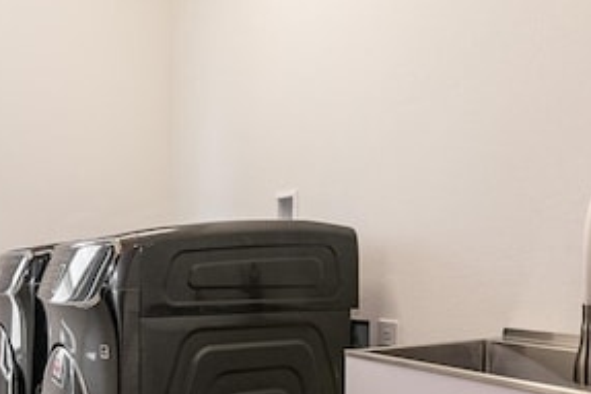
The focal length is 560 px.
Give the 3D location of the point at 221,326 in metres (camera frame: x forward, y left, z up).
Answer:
(1.43, 0.20, -0.35)

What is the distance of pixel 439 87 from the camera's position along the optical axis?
1762 mm

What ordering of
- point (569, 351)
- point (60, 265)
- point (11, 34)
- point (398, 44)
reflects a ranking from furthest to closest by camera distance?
1. point (11, 34)
2. point (398, 44)
3. point (60, 265)
4. point (569, 351)

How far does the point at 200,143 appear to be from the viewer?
3.06 metres

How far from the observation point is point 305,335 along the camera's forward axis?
158 cm

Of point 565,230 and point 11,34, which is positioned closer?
point 565,230

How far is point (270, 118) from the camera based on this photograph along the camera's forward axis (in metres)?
2.50

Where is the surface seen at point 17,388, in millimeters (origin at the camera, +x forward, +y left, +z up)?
(1876, 1031, -706)

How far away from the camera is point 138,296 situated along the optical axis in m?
1.30

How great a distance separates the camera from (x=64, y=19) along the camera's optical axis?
10.2 ft

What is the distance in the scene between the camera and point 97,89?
3.17 meters

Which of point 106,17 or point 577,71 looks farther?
point 106,17

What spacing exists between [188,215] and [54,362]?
1.58 meters

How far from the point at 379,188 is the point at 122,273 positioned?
3.13 ft

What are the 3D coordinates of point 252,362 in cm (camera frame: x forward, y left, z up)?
(147, 12, -45)

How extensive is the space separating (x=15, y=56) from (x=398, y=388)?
273cm

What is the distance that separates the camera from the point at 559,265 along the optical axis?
1415 millimetres

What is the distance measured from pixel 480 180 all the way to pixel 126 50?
2.41 m

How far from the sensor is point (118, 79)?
326 centimetres

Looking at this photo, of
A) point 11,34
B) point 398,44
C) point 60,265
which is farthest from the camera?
point 11,34

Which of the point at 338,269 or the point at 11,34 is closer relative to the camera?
the point at 338,269

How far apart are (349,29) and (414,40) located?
1.09 feet

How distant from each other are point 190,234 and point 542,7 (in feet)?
3.41
